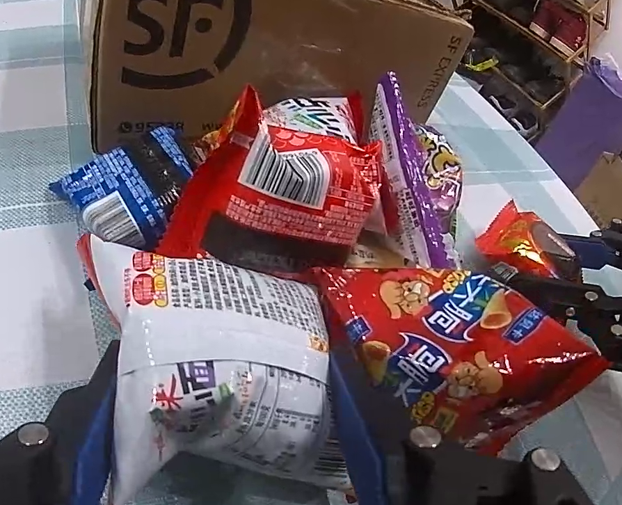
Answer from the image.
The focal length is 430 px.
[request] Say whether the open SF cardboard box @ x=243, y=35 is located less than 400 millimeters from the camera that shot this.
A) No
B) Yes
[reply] B) Yes
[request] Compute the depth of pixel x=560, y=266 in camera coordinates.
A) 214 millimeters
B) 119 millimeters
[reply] A) 214 millimeters
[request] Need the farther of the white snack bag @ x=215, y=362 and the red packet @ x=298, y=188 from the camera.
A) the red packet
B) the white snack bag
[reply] A) the red packet
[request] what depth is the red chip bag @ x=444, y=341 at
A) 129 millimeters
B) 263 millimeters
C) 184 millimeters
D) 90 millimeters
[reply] A) 129 millimeters
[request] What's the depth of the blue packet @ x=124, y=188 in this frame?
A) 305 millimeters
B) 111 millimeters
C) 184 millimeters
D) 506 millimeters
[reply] C) 184 millimeters
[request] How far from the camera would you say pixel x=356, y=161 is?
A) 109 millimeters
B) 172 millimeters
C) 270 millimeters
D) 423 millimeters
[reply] B) 172 millimeters
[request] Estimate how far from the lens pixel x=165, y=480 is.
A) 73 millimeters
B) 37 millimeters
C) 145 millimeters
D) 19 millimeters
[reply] C) 145 millimeters
